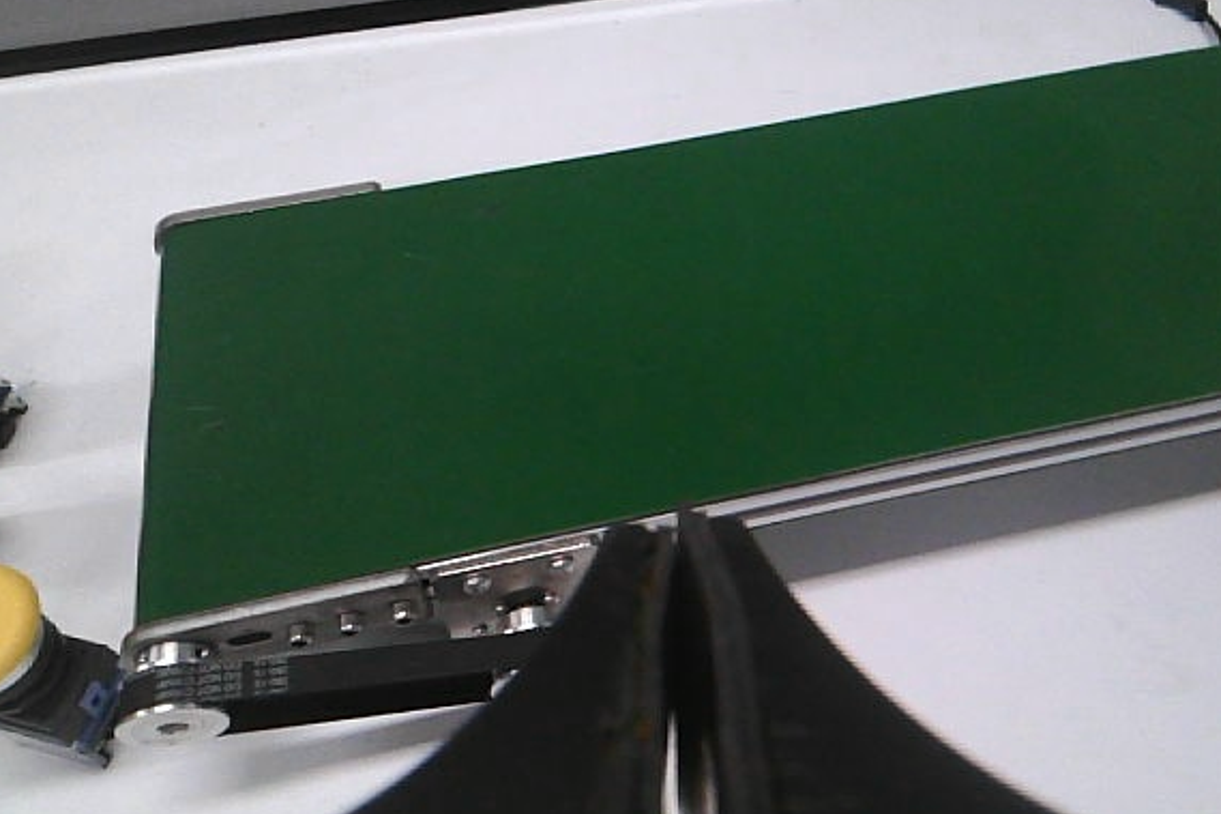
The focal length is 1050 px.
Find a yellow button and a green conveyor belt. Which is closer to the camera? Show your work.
Yellow button: at (11, 613), depth: about 28.5 cm
Green conveyor belt: at (436, 370), depth: about 33.7 cm
Depths: 28.5 < 33.7
Closer to the camera: yellow button
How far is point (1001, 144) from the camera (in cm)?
39.0
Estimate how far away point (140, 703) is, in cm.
27.4
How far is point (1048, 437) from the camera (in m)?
0.322
